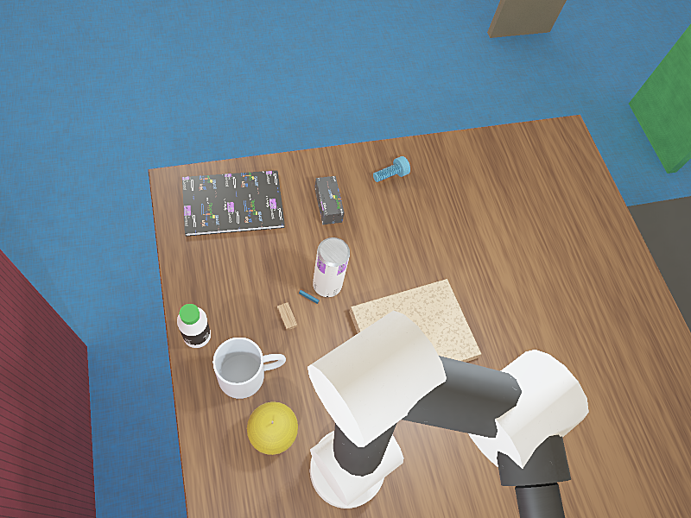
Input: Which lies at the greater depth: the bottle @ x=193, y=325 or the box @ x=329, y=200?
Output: box
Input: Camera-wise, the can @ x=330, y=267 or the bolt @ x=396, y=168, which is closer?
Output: can
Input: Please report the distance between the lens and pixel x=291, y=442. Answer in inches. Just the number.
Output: 35.4
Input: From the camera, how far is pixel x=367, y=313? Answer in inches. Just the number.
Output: 40.5
